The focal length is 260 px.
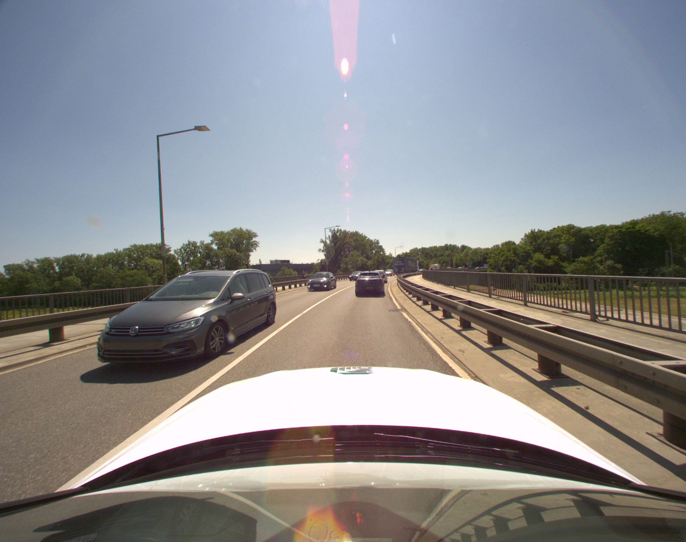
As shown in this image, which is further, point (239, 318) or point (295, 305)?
point (295, 305)

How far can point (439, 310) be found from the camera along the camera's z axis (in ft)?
26.8

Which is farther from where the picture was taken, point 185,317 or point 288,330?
point 288,330

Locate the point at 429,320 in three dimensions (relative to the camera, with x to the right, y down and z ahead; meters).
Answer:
(2.21, 1.37, 6.97)

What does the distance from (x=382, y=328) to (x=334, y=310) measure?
350cm

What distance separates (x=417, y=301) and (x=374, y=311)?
2371 mm

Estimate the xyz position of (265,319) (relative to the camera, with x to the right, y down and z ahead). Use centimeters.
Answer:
(-222, 135, 697)

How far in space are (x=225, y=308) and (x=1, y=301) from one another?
697 centimetres

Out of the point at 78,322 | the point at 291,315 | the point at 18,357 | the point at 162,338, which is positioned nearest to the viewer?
the point at 162,338

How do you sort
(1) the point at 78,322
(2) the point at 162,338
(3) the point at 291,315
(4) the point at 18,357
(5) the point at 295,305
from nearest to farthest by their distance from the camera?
(2) the point at 162,338
(4) the point at 18,357
(1) the point at 78,322
(3) the point at 291,315
(5) the point at 295,305

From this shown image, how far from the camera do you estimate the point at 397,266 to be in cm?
5335

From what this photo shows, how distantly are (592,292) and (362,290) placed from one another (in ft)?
32.0

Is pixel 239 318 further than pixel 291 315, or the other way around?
pixel 291 315

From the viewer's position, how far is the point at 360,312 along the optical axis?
915 centimetres

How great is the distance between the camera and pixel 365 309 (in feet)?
32.3

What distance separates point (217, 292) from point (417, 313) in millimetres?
5853

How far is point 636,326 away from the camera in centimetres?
496

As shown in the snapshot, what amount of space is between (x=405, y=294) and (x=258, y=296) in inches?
348

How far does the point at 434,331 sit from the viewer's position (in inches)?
227

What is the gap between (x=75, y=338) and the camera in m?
6.17

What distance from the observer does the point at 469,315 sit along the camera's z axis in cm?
485

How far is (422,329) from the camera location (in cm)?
627

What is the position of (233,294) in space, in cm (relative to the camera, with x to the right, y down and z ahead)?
(-253, 55, 568)
